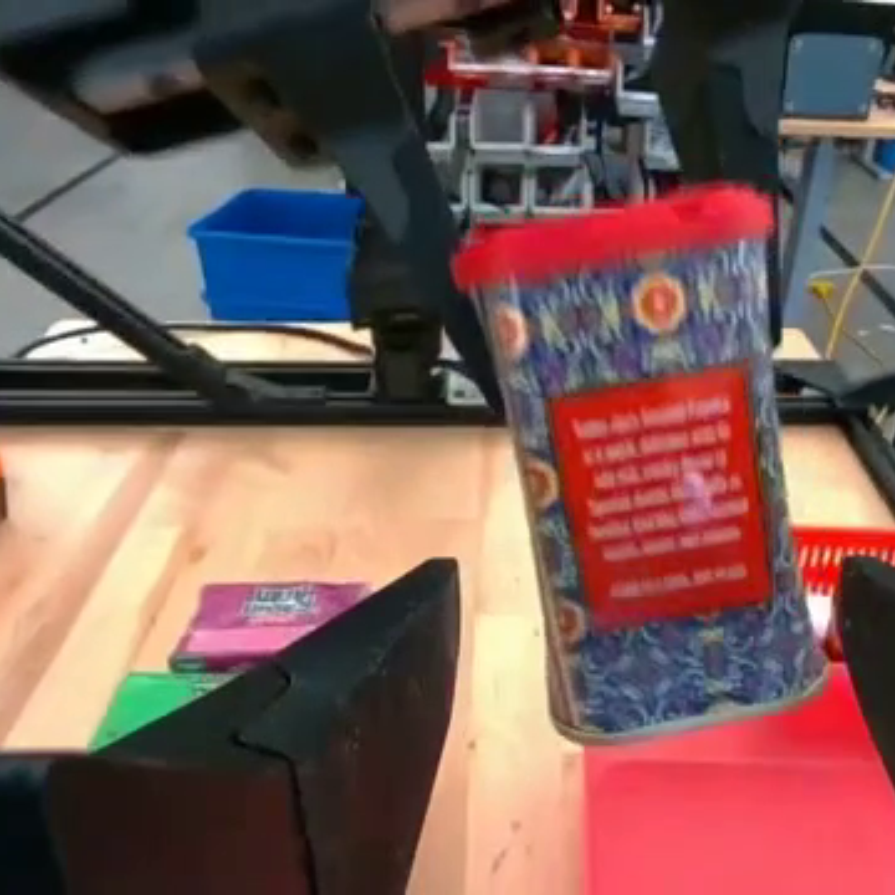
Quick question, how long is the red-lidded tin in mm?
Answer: Approximately 78 mm.
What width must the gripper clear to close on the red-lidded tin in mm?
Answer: 38 mm, roughly.
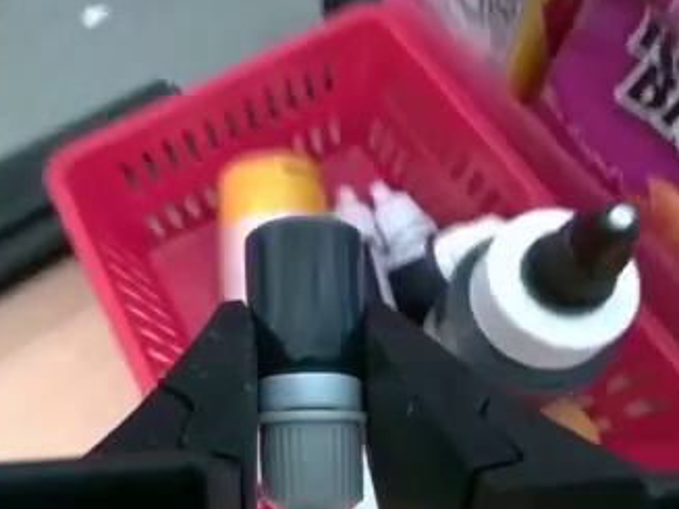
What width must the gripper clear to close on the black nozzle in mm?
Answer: 13 mm, roughly.
